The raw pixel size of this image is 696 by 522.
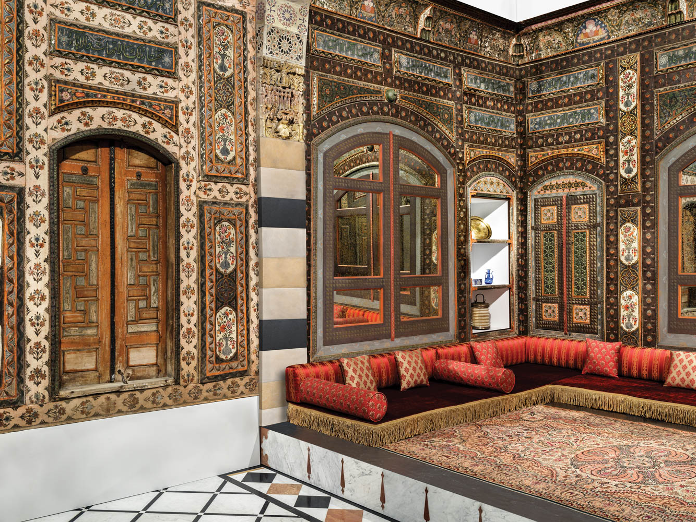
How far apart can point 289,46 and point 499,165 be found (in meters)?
3.30

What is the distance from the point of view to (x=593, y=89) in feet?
23.4

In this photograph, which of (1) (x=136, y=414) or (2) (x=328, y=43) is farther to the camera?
(2) (x=328, y=43)

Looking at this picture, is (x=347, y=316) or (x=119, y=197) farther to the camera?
(x=347, y=316)

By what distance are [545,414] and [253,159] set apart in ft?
12.2

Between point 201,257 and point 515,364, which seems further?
point 515,364

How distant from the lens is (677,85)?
6.49m

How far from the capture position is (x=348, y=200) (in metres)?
6.17

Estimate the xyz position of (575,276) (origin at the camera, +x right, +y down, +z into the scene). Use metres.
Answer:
(2.75, 0.19, 7.32)

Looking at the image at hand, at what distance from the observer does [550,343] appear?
24.1 feet

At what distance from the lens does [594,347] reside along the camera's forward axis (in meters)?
6.76

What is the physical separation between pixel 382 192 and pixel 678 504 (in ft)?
12.5

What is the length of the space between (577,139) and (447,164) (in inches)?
65.3

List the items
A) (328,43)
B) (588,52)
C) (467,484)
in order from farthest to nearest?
(588,52), (328,43), (467,484)

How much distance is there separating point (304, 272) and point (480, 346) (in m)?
2.39

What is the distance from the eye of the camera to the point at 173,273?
4.89m

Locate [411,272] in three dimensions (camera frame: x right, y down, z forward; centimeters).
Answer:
(71, 13, 670)

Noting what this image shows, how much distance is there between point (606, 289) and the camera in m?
7.07

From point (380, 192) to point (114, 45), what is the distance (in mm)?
2911

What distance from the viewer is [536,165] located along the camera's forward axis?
767 centimetres

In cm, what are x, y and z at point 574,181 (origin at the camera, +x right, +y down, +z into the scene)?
(274, -97, 733)

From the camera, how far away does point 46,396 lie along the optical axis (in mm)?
4238

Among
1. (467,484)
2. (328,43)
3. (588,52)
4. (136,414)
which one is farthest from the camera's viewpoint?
(588,52)
